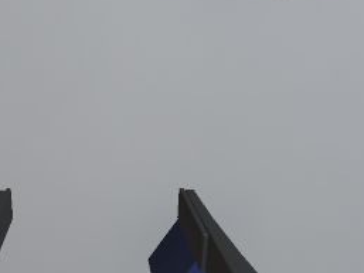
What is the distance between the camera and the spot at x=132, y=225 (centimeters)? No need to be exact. 18 centimeters
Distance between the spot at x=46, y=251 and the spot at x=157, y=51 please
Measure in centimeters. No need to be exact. 12 centimeters
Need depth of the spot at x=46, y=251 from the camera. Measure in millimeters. 175 millimeters
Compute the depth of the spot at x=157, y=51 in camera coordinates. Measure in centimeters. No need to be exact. 15 centimeters
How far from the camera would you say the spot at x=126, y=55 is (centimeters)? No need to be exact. 15 centimeters
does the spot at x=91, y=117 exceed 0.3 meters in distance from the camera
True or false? false
